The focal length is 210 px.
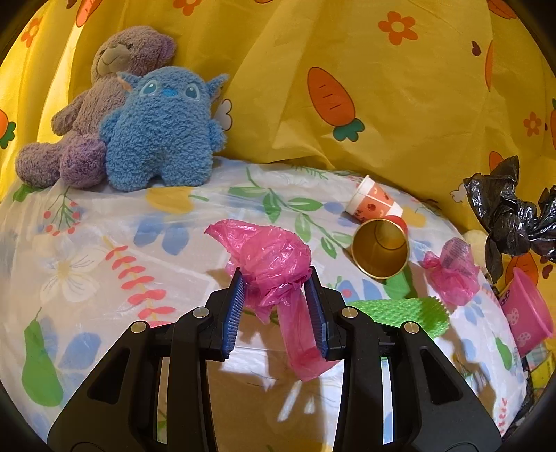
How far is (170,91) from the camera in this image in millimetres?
230

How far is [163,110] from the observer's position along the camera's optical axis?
224 millimetres

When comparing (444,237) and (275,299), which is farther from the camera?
(444,237)

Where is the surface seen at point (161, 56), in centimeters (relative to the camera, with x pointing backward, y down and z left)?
(-28.8, -34.2, 23.4)

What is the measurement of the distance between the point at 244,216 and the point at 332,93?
292mm

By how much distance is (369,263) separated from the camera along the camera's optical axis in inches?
9.75

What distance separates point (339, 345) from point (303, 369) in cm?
6.2

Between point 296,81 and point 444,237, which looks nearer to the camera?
point 296,81

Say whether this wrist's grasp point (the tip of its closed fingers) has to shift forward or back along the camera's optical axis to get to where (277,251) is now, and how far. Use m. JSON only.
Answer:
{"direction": "back", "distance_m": 0.026}

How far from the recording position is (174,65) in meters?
0.311

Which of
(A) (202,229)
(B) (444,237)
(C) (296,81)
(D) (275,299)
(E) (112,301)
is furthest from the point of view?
(B) (444,237)

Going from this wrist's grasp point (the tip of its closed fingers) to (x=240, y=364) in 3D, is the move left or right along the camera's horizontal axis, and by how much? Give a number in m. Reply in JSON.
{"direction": "left", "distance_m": 0.025}

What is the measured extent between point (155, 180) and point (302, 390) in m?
0.312

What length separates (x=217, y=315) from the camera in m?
0.078

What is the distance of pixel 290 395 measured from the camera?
0.379ft

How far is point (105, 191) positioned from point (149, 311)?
19.8cm

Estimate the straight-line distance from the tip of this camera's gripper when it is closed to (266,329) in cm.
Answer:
6.1

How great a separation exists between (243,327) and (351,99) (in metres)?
0.416

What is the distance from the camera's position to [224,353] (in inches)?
2.48

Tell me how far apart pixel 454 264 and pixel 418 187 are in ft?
0.801

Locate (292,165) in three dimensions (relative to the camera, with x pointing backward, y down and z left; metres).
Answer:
(-0.390, -0.107, -0.032)

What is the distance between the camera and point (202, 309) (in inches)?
3.06

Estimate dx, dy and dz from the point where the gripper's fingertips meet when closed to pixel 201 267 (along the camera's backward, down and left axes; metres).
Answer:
(-0.061, 0.009, 0.071)

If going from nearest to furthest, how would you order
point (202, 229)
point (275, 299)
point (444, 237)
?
1. point (275, 299)
2. point (202, 229)
3. point (444, 237)

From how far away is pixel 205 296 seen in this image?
170mm

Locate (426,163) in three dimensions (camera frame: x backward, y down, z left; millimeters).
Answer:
(-339, -119, -308)

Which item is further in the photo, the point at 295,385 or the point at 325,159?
the point at 325,159
